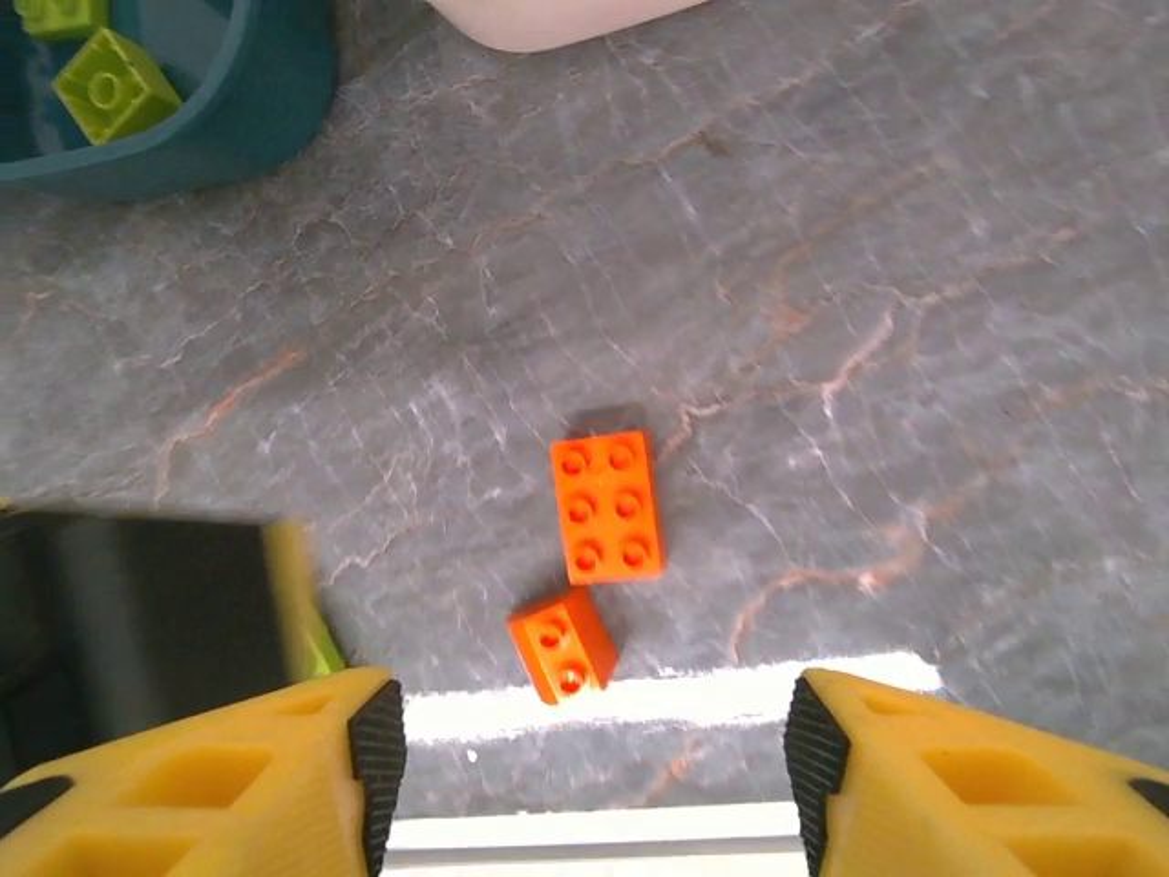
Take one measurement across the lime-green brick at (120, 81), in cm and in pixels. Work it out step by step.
Physical span ≈ 3.6 cm
Edges: (73, 115), (152, 59)
Apparent span = sqrt((152 - 73)^2 + (115 - 59)^2) = 97 px
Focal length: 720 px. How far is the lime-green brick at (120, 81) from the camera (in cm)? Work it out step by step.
Distance = focal length * physical span / apparent span = 720 * 3.6 / 97 = 26.7 cm
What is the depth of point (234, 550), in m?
0.13
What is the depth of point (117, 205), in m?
0.30
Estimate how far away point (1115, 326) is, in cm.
21.8
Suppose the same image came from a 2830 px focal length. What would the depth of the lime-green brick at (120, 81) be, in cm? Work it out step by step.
Distance = focal length * physical span / apparent span = 2830 * 3.6 / 97 = 105.0 cm
